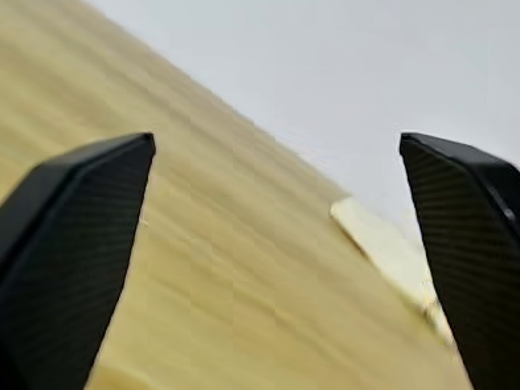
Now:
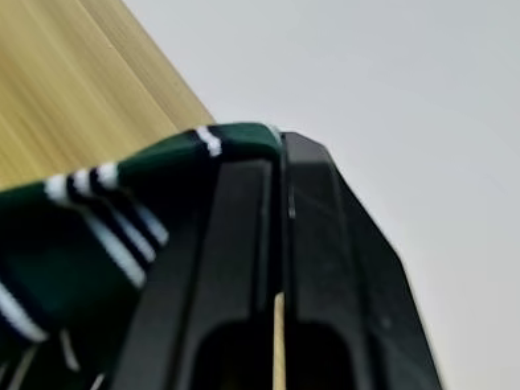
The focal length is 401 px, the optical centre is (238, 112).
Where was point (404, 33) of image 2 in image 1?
out of view
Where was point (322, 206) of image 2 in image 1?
on the gripper
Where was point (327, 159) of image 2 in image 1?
on the gripper
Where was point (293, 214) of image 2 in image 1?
on the gripper
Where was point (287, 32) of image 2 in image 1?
out of view
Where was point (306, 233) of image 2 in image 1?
on the gripper
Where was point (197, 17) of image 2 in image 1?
out of view
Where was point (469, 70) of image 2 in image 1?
out of view
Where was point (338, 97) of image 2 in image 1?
out of view
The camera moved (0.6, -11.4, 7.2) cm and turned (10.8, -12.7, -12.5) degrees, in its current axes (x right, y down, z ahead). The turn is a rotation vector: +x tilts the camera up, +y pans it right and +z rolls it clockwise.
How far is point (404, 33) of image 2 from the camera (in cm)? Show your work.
Same point in image 1: out of view, so can't triangulate
Depth by eye ≈ 48.9 cm
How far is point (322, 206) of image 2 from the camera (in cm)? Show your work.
Same point in image 1: it moves with the camera, so can't triangulate
Depth by eye ≈ 6.5 cm
